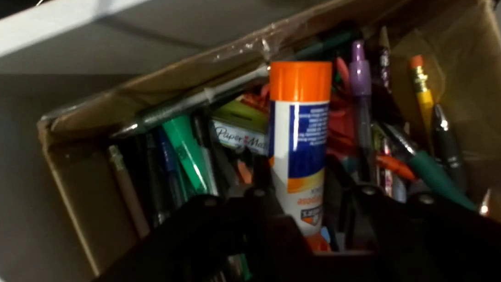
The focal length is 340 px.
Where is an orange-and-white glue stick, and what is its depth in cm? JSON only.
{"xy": [300, 120], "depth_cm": 13.4}
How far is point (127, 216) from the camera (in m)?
0.18
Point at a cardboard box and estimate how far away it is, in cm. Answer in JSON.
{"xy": [81, 180], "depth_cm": 15.8}
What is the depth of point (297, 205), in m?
0.14
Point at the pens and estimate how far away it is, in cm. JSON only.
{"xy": [361, 83], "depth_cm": 16.6}
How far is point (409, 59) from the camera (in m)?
0.18
